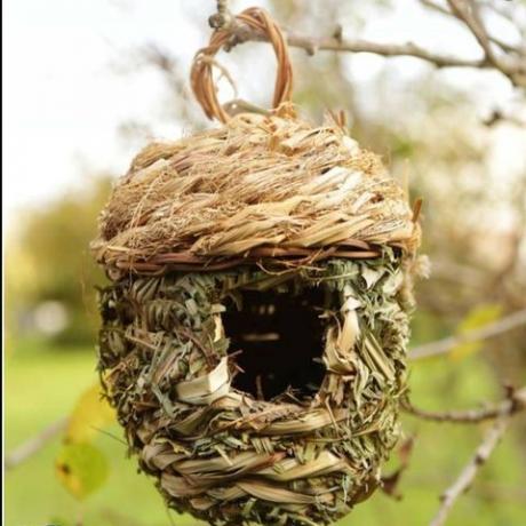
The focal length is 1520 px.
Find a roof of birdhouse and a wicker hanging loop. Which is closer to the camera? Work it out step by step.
Roof of birdhouse: at (253, 199), depth ≈ 66.3 cm
Wicker hanging loop: at (223, 39), depth ≈ 74.4 cm
Comparison: 66.3 < 74.4
Answer: roof of birdhouse
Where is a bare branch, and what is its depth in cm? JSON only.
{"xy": [389, 48], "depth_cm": 78.6}
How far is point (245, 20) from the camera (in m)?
0.740
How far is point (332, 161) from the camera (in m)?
0.686
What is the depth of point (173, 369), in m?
0.665
